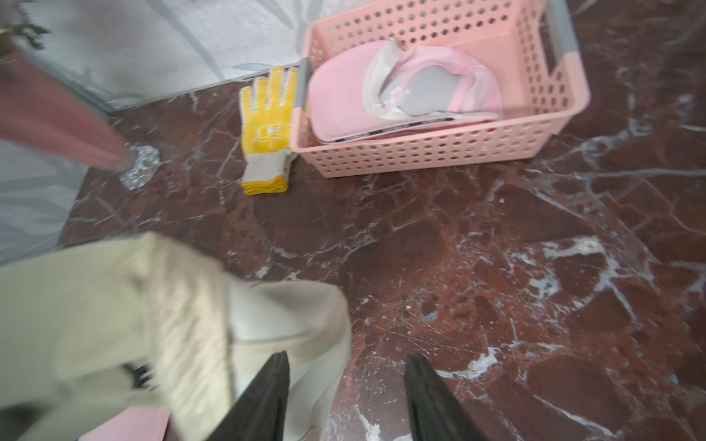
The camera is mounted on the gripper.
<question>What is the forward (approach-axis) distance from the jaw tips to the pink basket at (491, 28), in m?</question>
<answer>About 0.362 metres</answer>
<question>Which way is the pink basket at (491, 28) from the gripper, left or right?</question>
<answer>Right</answer>
